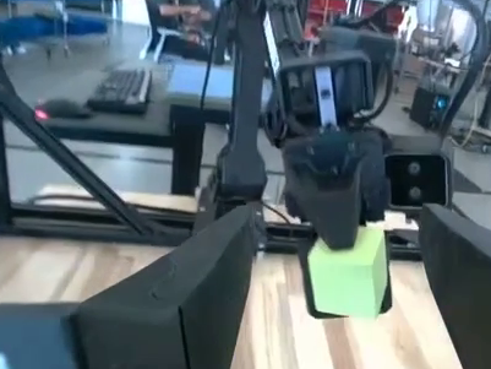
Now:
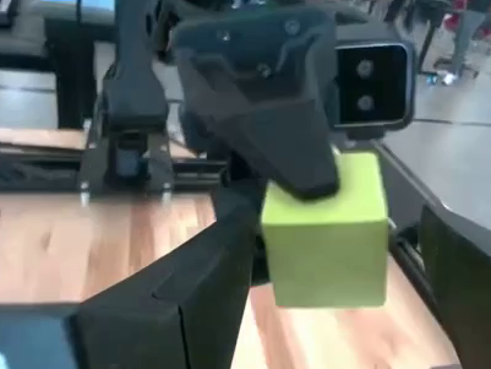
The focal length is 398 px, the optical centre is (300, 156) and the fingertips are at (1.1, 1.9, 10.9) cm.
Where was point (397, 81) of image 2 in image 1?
[438, 178]
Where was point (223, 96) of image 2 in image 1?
[304, 187]
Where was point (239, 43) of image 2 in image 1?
[319, 154]
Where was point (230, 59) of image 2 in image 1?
[314, 163]
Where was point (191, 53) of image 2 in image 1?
[291, 157]
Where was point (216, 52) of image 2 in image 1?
[305, 158]
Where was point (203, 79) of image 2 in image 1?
[296, 175]
